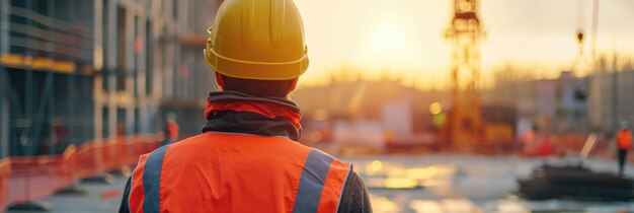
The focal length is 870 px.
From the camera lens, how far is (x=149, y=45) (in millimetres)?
44312

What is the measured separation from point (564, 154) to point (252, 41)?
44366 mm

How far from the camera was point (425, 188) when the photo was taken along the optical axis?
24.3 m

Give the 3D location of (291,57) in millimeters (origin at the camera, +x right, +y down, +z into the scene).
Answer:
(-72, -136, 2400)

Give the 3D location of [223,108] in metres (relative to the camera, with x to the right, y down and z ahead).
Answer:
(-0.26, 0.00, 2.37)

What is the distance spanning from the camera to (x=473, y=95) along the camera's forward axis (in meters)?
60.6

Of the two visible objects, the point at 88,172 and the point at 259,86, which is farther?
the point at 88,172

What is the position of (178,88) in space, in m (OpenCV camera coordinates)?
(-8.75, -1.12, 54.78)

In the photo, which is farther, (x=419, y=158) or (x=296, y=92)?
(x=419, y=158)

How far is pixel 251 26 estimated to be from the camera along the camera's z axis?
2336mm

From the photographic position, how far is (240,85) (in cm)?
240

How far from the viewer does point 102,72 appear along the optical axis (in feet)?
106

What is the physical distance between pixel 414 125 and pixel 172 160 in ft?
222

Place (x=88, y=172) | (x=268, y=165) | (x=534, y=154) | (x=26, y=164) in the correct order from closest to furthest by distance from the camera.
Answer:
1. (x=268, y=165)
2. (x=26, y=164)
3. (x=88, y=172)
4. (x=534, y=154)

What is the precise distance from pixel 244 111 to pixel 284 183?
0.83ft

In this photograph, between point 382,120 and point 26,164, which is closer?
point 26,164

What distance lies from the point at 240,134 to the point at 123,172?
986 inches

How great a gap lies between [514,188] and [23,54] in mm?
15419

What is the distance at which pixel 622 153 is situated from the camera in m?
29.9

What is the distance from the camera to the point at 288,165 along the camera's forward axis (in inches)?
88.4

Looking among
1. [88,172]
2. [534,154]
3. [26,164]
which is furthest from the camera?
[534,154]

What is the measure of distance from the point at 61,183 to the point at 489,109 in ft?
173

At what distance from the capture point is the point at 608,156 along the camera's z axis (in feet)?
146
